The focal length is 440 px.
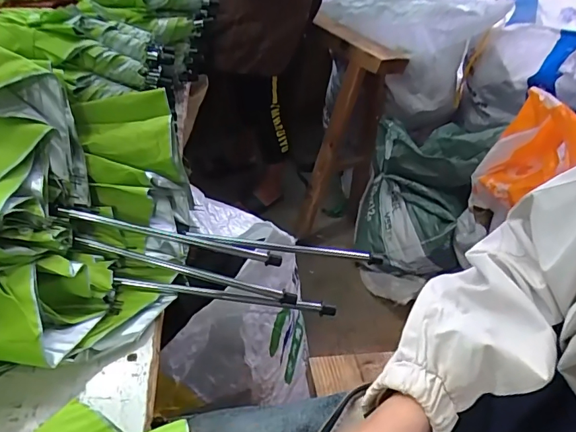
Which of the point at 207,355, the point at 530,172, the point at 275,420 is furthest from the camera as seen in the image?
the point at 530,172

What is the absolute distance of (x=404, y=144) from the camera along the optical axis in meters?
1.279

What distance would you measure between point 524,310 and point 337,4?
142.7cm

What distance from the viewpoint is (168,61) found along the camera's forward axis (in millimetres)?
588

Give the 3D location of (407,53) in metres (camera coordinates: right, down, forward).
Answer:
(0.348, -0.479, 1.335)

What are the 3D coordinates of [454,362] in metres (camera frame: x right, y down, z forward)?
(0.110, 0.097, 0.303)

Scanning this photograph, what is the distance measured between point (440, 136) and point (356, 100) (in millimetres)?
273

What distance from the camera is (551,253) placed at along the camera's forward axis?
346 millimetres

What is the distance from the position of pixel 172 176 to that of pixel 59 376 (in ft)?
0.804

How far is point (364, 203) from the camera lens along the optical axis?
155.5 centimetres

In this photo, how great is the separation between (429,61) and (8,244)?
130.9 cm

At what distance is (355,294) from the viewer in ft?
4.770

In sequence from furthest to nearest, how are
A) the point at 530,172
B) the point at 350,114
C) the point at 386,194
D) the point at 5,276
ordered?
the point at 386,194 > the point at 350,114 > the point at 530,172 > the point at 5,276

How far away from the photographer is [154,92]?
494mm

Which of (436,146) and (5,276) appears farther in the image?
(436,146)

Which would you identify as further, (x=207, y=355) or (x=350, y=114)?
(x=350, y=114)

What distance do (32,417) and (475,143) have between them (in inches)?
49.13

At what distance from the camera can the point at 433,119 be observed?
157.8 cm

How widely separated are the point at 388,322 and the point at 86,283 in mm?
1090

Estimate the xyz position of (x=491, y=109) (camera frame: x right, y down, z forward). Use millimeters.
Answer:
(626, -327, 1421)

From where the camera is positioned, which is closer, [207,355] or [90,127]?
[90,127]

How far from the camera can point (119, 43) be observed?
0.533 meters

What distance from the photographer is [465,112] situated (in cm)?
154.6
